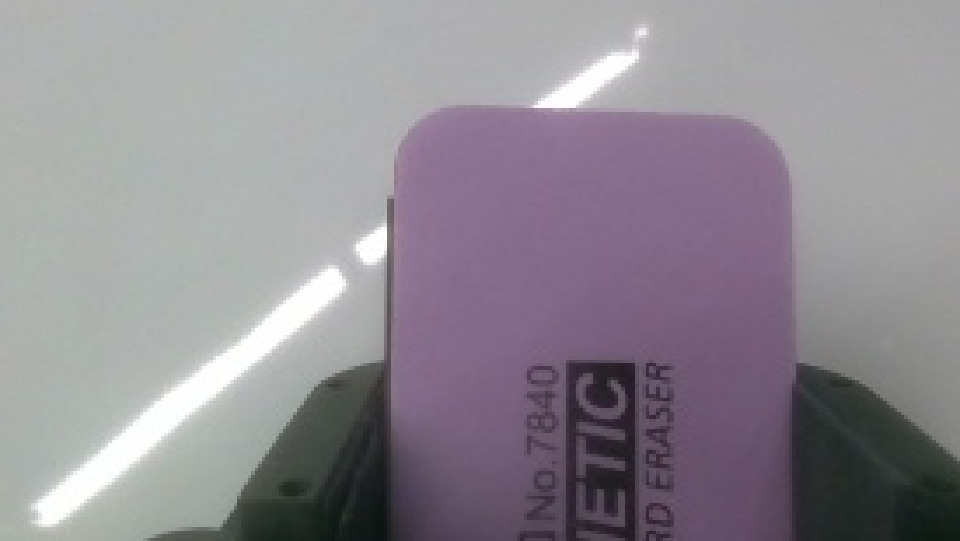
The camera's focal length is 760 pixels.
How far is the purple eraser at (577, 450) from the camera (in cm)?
8.5
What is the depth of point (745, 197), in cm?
8.9
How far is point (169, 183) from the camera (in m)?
0.180
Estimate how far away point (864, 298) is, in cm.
18.2
